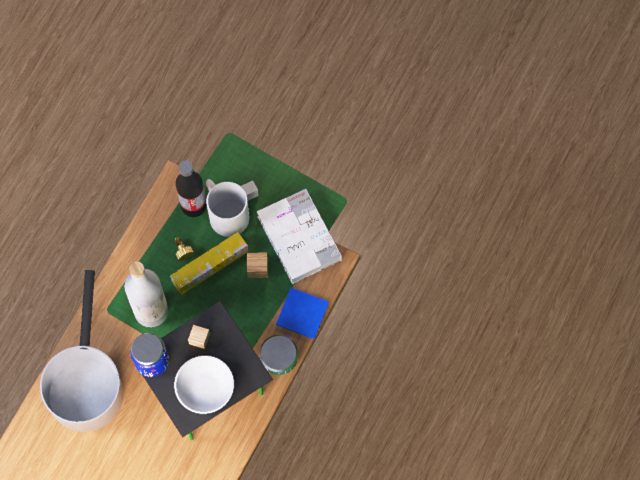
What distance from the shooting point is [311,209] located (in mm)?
3611

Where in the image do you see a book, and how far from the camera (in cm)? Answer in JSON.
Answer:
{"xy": [299, 236], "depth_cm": 359.0}

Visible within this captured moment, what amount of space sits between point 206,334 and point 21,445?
49.1cm

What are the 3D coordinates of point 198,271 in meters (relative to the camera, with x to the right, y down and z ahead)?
(-0.271, 0.070, 3.552)

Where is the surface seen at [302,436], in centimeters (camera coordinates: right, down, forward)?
(-4.9, 54.6, 443.0)

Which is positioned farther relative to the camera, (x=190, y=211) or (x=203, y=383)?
(x=190, y=211)

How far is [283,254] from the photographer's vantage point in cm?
357.6

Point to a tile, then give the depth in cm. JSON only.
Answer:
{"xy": [302, 313], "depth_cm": 356.0}

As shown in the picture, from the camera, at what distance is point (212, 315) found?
11.183 feet

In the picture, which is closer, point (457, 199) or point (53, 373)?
point (53, 373)

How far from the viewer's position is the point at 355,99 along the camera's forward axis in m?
4.770

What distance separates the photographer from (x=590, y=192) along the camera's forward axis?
467.0cm

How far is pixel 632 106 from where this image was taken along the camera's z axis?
4.761 meters

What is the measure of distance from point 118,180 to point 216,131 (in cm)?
32.4

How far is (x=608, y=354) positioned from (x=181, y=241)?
148.3 centimetres

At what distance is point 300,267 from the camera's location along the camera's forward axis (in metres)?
3.565

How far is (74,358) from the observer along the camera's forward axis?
3506 millimetres

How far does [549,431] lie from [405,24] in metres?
1.315
